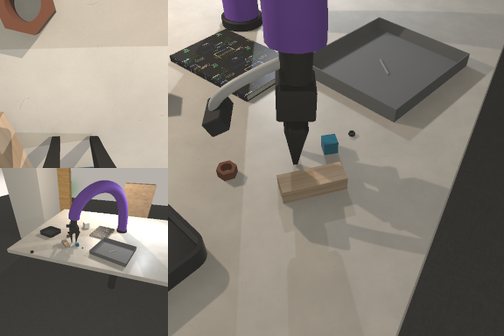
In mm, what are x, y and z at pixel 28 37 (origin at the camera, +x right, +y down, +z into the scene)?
(-33, -28, 73)

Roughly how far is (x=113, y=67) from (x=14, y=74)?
66 mm

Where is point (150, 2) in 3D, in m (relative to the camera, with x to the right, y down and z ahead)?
(0.034, -0.043, 0.076)

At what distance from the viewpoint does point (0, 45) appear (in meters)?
0.072

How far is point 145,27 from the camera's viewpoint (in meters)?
0.082

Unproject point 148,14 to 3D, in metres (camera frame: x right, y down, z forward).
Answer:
(0.034, -0.038, 0.079)

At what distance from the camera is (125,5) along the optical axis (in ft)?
0.246

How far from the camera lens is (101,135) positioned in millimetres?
116

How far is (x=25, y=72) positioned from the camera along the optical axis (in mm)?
82

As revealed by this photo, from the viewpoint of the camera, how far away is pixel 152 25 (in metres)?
0.082

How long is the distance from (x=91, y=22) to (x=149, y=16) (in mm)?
32

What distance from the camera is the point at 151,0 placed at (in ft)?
0.249

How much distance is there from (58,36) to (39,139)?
8.9cm

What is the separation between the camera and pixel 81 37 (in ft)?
0.257

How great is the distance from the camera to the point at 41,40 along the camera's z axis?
2.96 inches
